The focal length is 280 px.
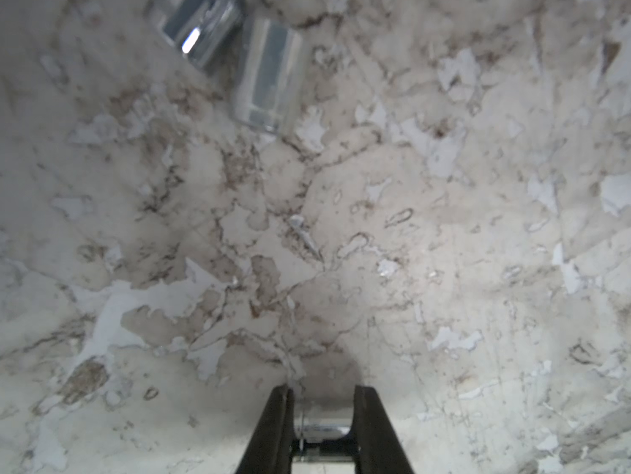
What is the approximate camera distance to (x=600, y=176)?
0.291ft

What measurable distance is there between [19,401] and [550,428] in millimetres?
192

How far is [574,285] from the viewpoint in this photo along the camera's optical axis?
0.321 feet

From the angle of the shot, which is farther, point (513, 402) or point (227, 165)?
point (513, 402)

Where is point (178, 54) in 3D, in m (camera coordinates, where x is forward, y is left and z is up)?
(0.070, 0.033, 0.042)

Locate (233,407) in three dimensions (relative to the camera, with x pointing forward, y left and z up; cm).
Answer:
(9.7, 2.8, -5.5)

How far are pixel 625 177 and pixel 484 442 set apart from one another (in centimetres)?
10.3

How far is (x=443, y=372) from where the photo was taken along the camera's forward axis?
10.2cm

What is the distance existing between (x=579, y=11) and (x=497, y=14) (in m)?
0.024

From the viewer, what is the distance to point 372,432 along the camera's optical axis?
72 millimetres

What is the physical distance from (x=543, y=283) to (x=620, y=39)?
2.74 inches

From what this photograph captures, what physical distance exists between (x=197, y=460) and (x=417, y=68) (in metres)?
0.139

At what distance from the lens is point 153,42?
69 mm

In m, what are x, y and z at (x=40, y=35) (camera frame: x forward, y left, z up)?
(0.067, 0.063, 0.044)

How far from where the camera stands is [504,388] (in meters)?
0.107

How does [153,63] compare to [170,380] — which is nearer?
[153,63]

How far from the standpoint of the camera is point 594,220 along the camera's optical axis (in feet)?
0.303

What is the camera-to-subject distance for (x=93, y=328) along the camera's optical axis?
8.6 cm

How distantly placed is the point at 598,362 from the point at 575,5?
116 millimetres

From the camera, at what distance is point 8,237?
0.254 ft

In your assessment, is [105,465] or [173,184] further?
[105,465]
